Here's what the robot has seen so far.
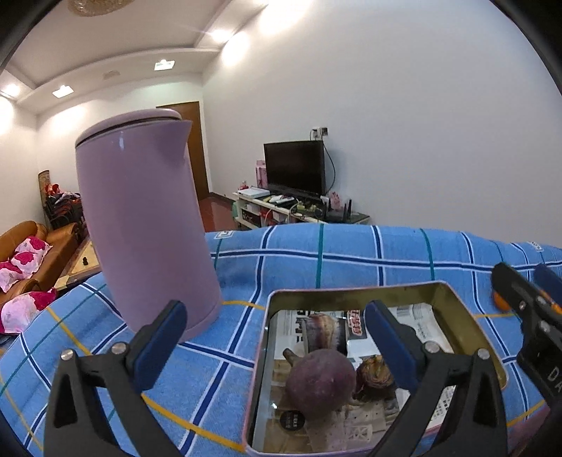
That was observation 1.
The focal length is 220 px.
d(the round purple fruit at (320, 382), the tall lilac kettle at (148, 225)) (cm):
17.5
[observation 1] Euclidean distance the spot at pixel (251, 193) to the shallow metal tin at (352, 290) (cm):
206.3
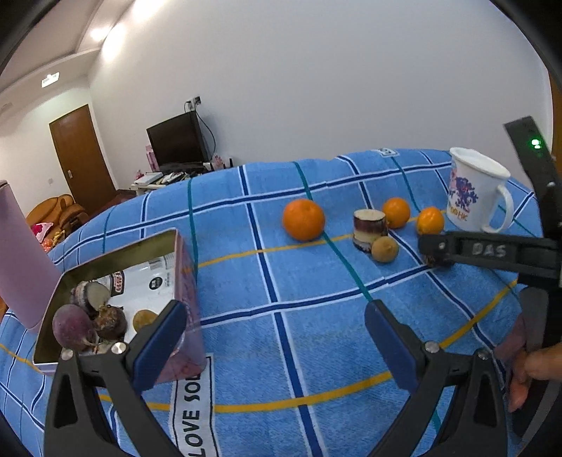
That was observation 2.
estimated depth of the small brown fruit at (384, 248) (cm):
18.6
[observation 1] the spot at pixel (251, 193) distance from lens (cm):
216.5
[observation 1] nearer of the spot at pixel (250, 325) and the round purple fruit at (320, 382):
round purple fruit at (320, 382)
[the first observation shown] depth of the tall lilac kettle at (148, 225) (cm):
15.8
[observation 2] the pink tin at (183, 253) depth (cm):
20.6
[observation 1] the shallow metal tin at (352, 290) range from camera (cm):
19.7
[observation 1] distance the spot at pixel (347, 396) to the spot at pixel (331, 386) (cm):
1.9
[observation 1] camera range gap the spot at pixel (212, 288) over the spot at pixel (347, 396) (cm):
12.9
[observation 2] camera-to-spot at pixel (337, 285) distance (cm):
18.5
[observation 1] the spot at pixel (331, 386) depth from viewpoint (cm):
11.0
